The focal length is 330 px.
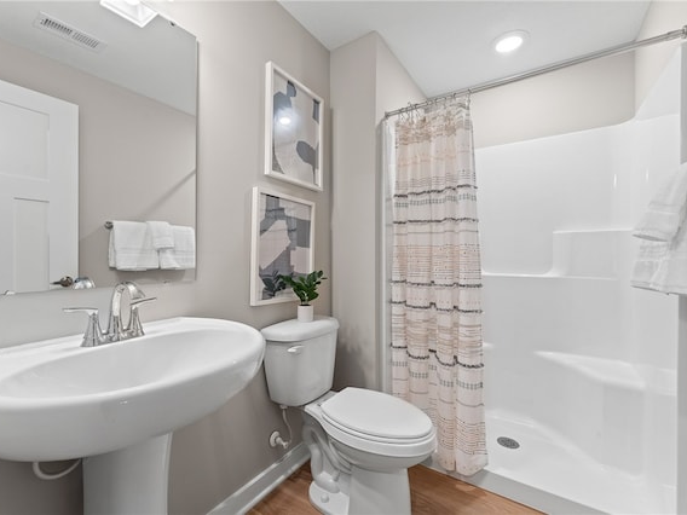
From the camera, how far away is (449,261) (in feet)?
5.33

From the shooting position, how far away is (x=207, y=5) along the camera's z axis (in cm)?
128

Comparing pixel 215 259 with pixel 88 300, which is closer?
pixel 88 300

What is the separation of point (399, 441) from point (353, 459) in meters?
0.22

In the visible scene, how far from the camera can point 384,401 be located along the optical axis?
4.76 feet

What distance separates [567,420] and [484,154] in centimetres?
177

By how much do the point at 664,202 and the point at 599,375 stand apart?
47.7 inches

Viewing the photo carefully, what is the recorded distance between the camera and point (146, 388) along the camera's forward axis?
587 millimetres

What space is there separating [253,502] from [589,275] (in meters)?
2.20

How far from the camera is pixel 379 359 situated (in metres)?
1.81

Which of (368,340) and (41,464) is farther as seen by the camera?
(368,340)

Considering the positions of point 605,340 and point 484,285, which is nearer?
point 605,340

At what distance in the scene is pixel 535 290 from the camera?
219cm

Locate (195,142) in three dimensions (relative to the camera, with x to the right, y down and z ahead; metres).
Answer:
(-0.56, -0.44, 1.22)

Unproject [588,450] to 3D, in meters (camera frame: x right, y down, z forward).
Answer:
(1.31, 1.04, 1.82)

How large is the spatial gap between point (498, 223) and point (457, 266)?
978 mm

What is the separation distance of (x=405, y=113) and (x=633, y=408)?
1.87 metres

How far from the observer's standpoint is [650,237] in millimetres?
1060

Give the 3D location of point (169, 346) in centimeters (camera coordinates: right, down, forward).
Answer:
(-53, 27, 99)

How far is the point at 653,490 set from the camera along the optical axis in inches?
57.0

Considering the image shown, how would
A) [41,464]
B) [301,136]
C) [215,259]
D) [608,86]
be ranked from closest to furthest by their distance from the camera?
1. [41,464]
2. [215,259]
3. [301,136]
4. [608,86]

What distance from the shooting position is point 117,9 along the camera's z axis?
102 centimetres

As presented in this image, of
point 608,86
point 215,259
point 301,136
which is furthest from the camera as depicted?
point 608,86
